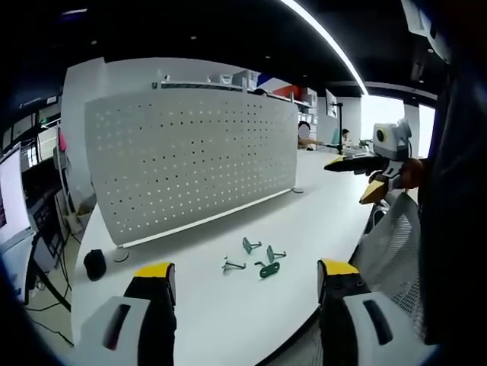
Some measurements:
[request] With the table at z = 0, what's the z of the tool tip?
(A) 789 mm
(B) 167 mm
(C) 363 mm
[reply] B
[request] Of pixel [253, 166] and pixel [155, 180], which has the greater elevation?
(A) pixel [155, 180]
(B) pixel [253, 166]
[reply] A
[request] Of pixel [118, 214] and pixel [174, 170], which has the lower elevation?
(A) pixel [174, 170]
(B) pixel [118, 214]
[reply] B
